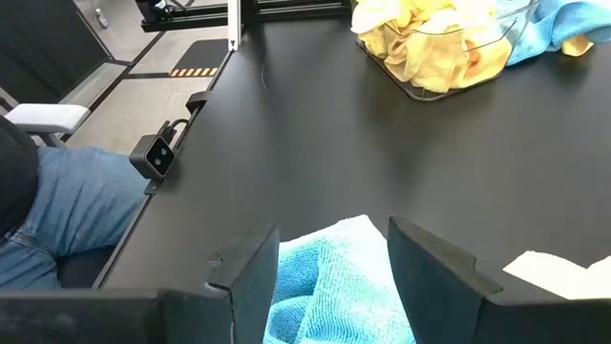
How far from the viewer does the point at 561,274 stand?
255 millimetres

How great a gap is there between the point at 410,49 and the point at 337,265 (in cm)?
32.0

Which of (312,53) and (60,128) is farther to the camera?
(60,128)

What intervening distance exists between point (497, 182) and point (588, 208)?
8.2cm

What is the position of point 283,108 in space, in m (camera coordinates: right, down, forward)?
(-0.037, -0.101, 0.482)

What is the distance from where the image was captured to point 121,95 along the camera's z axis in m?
2.133

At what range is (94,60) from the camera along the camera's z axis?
230.6cm

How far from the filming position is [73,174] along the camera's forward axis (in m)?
0.729

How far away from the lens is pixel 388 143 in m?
0.403

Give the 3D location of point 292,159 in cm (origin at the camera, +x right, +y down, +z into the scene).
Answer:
(-1.9, -1.9, 41.2)

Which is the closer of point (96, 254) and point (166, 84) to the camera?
point (96, 254)

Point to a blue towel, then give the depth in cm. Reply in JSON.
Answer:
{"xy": [328, 277], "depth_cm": 16.3}

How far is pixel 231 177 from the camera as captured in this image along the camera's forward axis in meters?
0.407

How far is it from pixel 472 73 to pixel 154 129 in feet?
5.932

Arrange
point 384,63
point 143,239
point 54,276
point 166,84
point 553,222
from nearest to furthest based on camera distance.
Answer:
point 553,222 → point 143,239 → point 384,63 → point 54,276 → point 166,84

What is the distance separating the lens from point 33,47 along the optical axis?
75.11 inches

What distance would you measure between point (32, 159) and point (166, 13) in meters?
0.445

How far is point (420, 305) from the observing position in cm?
8.1
